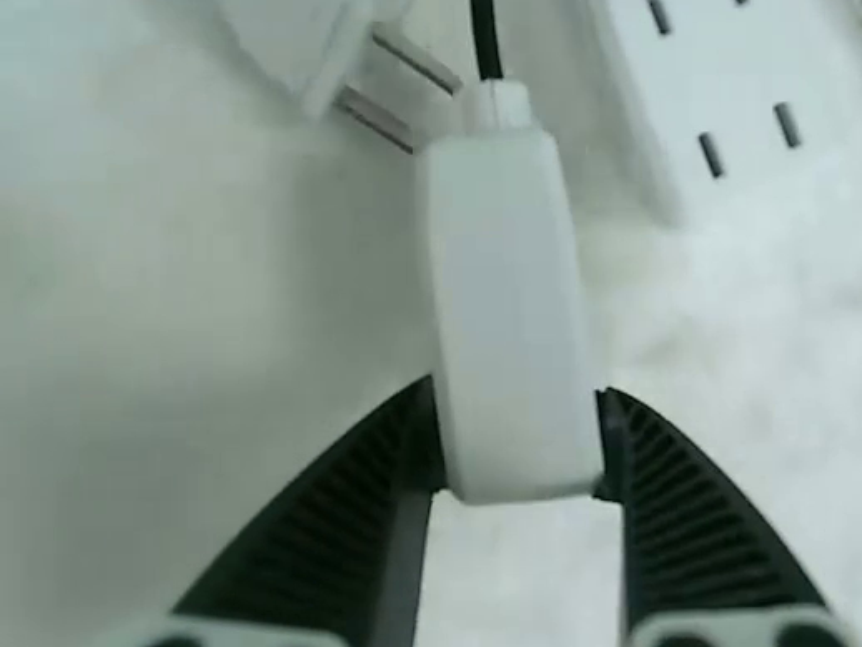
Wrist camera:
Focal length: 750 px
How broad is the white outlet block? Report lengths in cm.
2.2 cm
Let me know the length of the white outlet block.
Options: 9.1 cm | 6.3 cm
6.3 cm
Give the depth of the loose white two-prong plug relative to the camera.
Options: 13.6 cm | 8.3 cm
13.6 cm
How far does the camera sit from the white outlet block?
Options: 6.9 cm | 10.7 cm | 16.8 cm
10.7 cm
